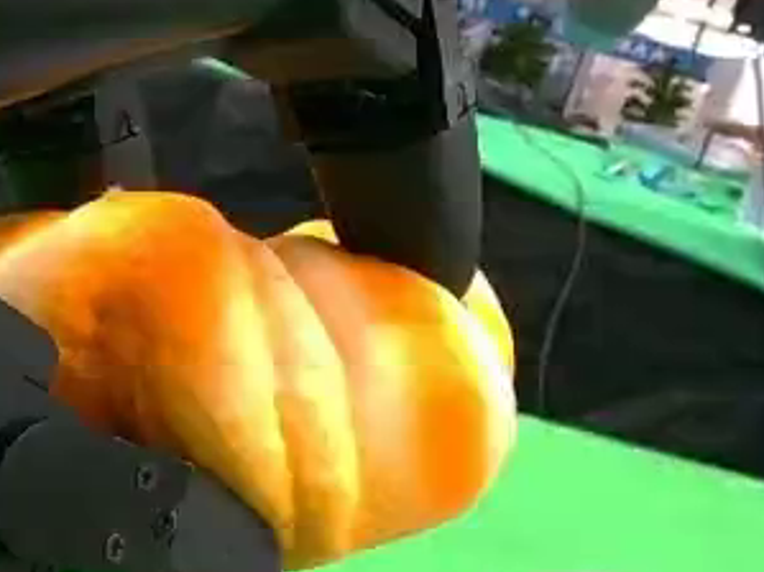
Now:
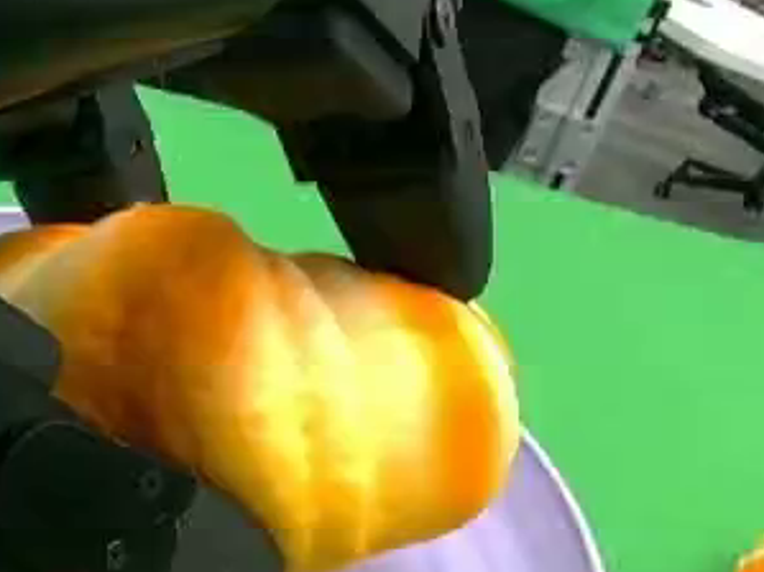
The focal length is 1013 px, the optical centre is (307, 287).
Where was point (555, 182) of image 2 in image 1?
out of view
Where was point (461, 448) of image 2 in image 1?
moved
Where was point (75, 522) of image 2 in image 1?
on the gripper
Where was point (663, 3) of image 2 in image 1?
out of view
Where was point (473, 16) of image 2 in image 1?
out of view
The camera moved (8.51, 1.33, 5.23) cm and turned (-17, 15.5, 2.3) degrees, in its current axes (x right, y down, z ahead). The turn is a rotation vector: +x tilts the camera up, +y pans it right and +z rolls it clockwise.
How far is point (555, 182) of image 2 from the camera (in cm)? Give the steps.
Same point in image 1: out of view, so can't triangulate
Depth by eye ≈ 105.3 cm
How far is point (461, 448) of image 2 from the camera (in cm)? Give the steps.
Same point in image 1: it moved, so can't triangulate
Depth by eye ≈ 14.4 cm
